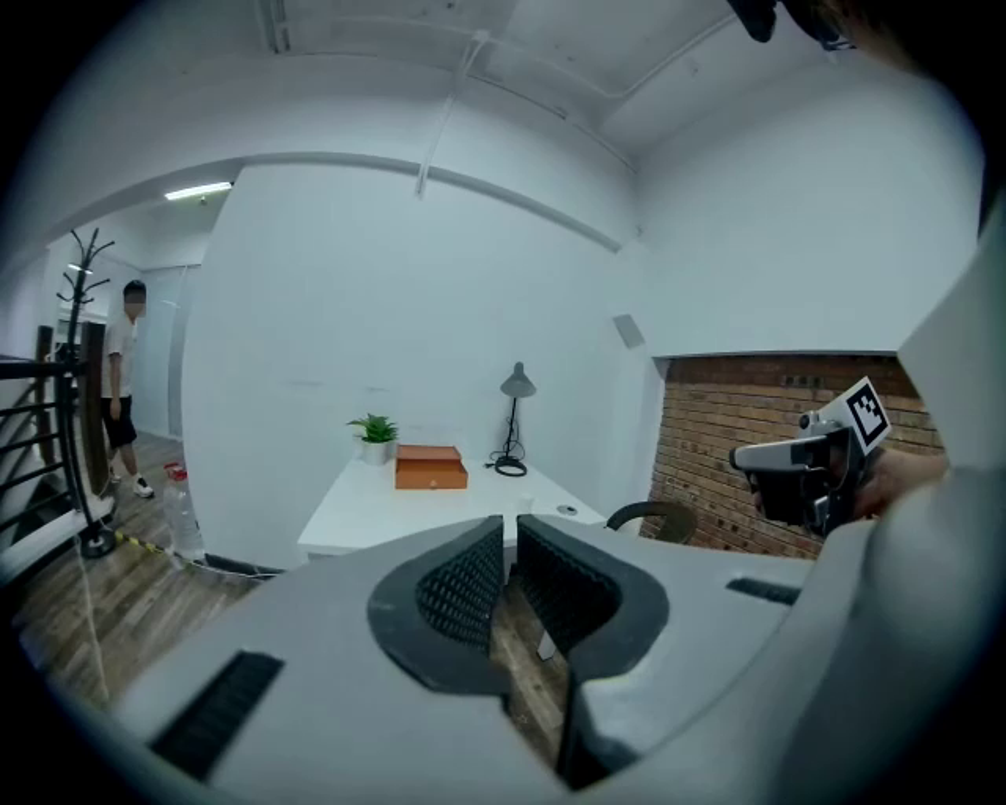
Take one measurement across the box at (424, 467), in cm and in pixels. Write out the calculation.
True size ≈ 25.7 cm
Opposite edges: (396, 467), (464, 467)
Size in pixels = 464 − 396 = 68 px
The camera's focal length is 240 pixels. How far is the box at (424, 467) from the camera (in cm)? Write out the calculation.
Depth = focal length × true size / size in pixels = 240 × 25.7 / 68 = 90.7 cm
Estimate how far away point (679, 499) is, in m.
1.20
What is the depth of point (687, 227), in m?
1.04
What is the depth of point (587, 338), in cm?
133.5
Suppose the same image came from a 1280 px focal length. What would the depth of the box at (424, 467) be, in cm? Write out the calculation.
Depth = focal length × true size / size in pixels = 1280 × 25.7 / 68 = 483.8 cm
